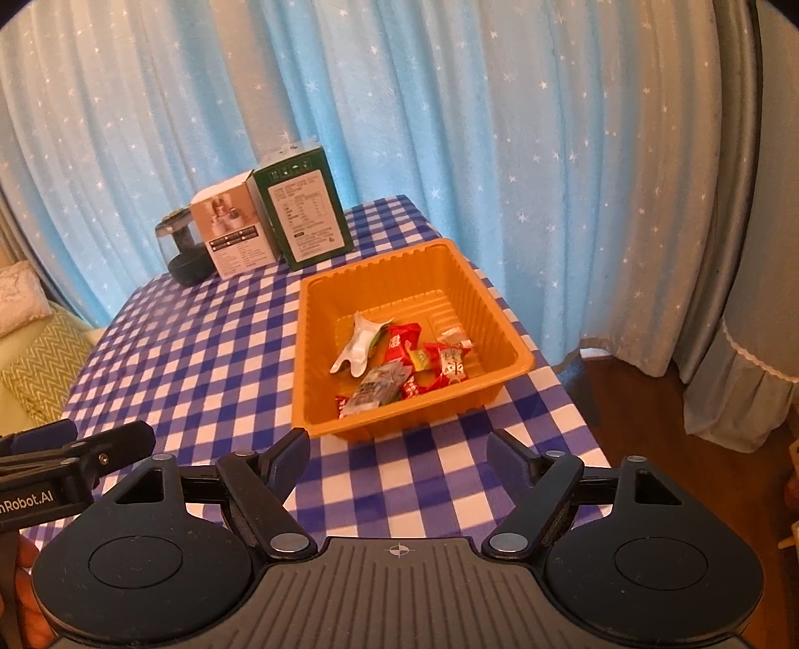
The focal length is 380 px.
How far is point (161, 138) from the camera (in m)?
0.77
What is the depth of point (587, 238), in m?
0.94
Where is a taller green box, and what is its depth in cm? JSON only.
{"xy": [295, 185], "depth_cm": 56.9}
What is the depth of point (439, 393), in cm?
30.1
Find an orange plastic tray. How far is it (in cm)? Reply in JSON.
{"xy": [428, 285], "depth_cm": 51.5}
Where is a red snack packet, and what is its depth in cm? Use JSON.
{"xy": [403, 336], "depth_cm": 41.4}
